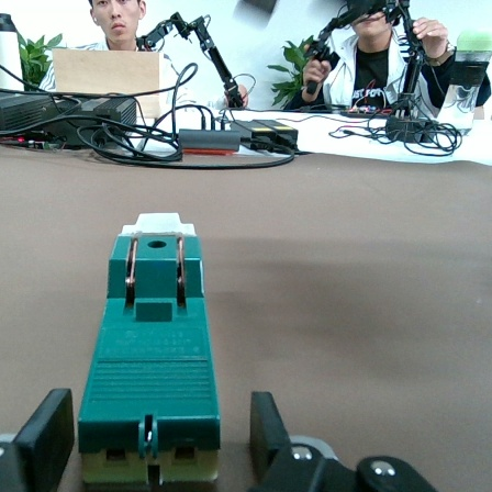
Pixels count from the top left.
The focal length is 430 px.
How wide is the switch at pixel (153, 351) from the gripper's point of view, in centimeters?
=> About 4.3 cm.
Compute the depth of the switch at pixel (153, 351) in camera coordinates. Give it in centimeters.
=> It's 15.6 cm away.
